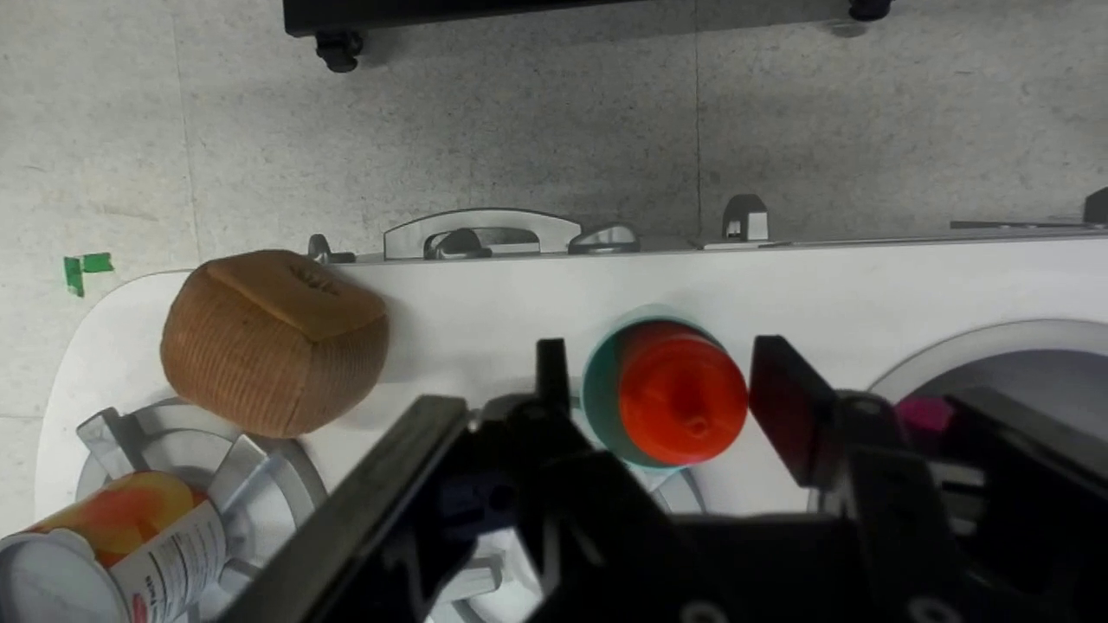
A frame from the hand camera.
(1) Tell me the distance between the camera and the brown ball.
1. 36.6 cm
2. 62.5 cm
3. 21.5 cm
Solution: 3
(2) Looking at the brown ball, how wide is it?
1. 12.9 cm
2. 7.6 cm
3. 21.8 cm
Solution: 2
